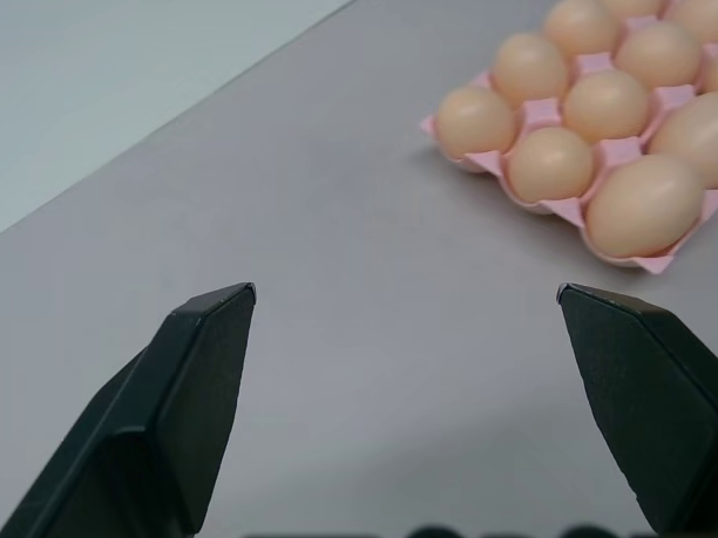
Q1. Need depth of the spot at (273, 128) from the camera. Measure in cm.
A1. Somewhere near 29.8 cm.

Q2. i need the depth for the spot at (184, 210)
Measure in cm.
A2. Maybe 27.0 cm.

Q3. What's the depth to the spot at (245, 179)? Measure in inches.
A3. It's about 10.9 in away.

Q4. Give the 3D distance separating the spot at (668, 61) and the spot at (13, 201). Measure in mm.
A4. Roughly 385 mm in a straight line.

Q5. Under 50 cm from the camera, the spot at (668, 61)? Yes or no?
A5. yes

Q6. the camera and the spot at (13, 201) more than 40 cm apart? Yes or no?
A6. no

